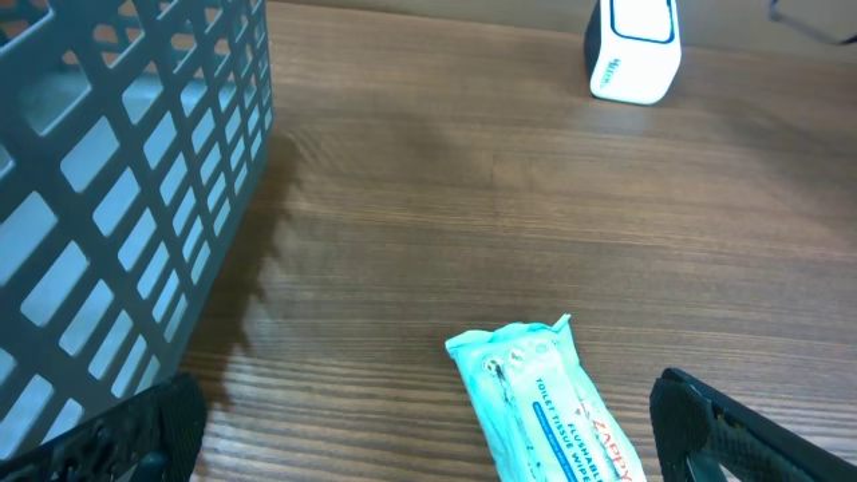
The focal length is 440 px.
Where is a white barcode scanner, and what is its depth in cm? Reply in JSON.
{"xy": [632, 46], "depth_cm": 46.4}
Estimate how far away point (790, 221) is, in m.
0.40
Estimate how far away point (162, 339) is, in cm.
21.5
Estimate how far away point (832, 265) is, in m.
0.38
